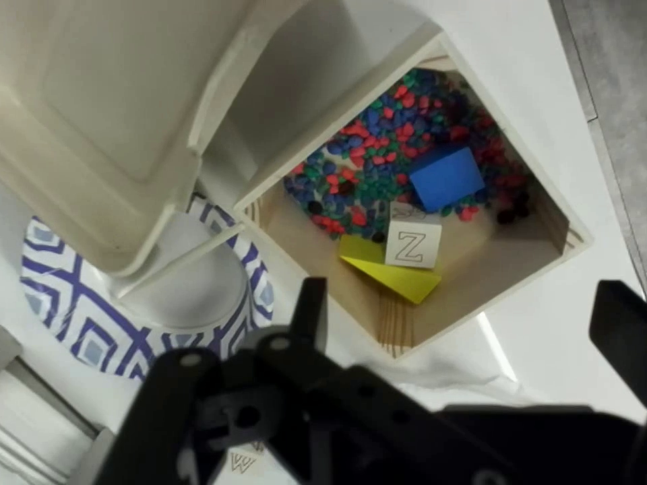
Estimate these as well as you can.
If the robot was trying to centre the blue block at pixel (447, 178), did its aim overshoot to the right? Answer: No
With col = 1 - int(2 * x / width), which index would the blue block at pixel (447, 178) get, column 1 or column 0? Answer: Column 0
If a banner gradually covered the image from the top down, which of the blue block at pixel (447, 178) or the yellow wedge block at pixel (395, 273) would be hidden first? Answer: The blue block
